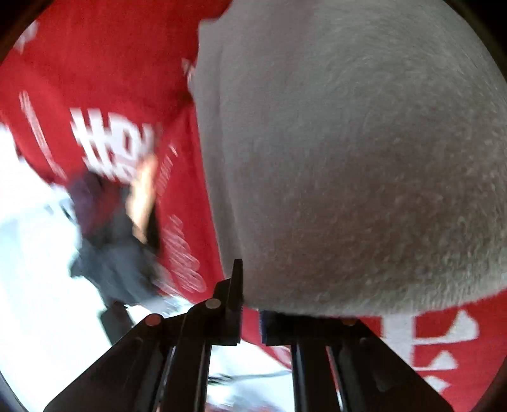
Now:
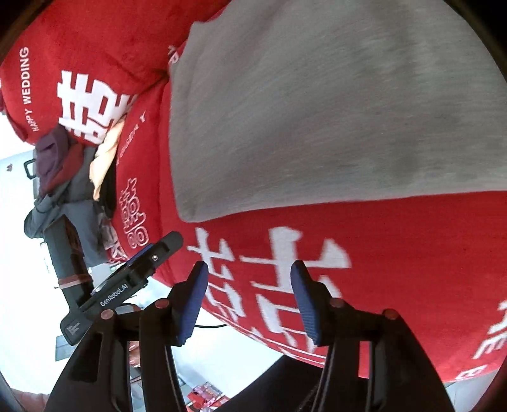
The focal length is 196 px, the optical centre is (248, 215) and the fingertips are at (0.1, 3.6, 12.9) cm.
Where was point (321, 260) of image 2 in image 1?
[447, 335]
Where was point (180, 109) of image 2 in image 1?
[213, 133]
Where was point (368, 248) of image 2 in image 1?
out of view
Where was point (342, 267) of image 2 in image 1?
[468, 339]
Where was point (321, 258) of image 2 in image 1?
[448, 332]
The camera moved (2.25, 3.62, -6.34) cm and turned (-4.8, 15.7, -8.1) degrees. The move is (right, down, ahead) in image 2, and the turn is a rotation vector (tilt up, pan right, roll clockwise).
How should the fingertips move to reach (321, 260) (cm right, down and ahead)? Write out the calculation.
Same point in image 1: (447, 335)
Lens distortion: too large to triangulate
Depth ≈ 13.6 cm
Right of the camera ≈ 5.4 cm
Down from the camera ≈ 3.4 cm
Offset = (right, down, depth) − fingertips = (5.4, 3.4, 13.6) − (0.1, 3.6, 12.9) = (5.3, -0.2, 0.7) cm
Would the fingertips close on that exact spot? no
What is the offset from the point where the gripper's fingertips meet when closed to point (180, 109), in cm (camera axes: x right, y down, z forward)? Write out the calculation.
Same point in image 1: (213, 133)
Lens distortion: too large to triangulate
Depth ≈ 23.1 cm
Right of the camera ≈ -9.5 cm
Down from the camera ≈ -14.6 cm
Offset = (right, down, depth) − fingertips = (-9.5, -14.6, 23.1) − (0.1, 3.6, 12.9) = (-9.6, -18.2, 10.2) cm
Would the fingertips close on that exact spot? no
